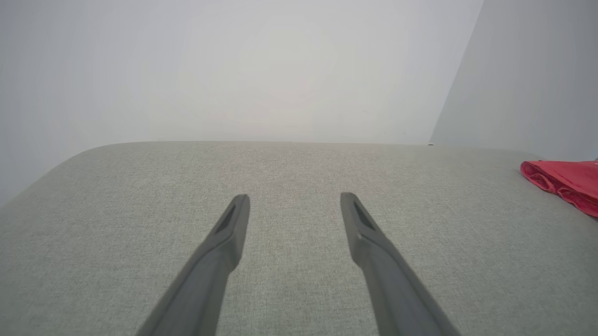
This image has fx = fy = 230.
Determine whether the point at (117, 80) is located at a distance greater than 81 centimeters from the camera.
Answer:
no
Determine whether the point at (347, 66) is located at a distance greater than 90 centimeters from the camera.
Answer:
no
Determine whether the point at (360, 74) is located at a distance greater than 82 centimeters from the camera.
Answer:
no
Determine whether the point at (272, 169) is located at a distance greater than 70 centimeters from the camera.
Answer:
no
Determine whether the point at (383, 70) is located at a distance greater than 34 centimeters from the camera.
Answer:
yes
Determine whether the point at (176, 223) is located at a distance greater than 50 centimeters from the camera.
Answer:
no
